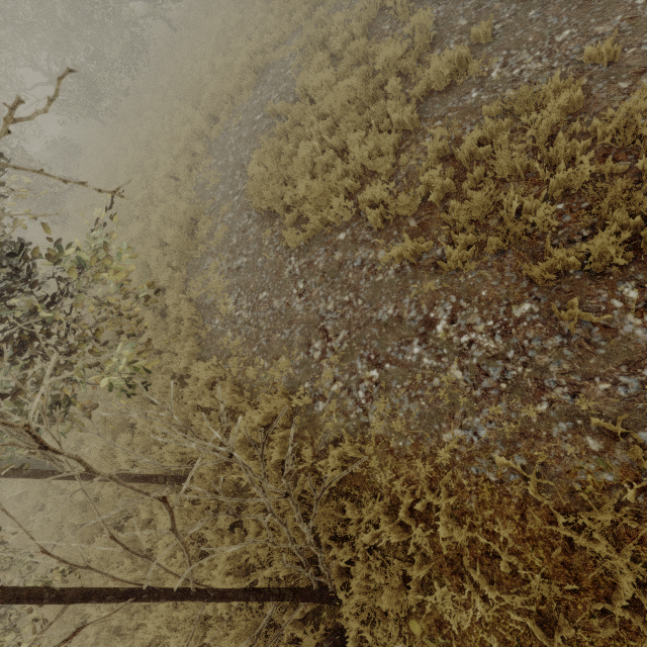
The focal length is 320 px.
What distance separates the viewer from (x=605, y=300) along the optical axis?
3791 mm

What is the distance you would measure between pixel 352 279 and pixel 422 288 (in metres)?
1.38

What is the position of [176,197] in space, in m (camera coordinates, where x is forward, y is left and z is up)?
(11.48, 5.22, 4.47)

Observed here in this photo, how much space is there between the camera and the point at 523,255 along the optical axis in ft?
14.7

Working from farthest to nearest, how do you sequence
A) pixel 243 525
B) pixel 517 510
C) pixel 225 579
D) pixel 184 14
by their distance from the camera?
pixel 184 14 → pixel 243 525 → pixel 225 579 → pixel 517 510

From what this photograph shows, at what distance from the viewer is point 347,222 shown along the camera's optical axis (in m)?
6.62

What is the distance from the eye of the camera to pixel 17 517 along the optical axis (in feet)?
30.4

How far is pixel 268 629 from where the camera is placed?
14.9 ft

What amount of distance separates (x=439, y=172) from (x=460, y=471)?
491 cm

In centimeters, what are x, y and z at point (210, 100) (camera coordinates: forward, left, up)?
(1234, 430, 851)

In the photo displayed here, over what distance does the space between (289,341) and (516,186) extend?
454cm

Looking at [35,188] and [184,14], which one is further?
[184,14]

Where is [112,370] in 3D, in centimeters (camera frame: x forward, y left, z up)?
(534, 348, -78)

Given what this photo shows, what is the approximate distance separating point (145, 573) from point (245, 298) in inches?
220

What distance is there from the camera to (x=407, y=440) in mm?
4430

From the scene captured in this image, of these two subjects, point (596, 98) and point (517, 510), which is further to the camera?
point (596, 98)

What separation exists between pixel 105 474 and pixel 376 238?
5302mm

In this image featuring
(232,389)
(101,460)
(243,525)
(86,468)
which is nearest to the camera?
(86,468)

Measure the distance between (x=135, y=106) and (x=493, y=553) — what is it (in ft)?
82.2

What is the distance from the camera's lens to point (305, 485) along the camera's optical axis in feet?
15.7

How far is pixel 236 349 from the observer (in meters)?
7.09

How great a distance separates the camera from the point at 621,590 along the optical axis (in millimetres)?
2840

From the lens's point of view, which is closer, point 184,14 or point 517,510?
point 517,510
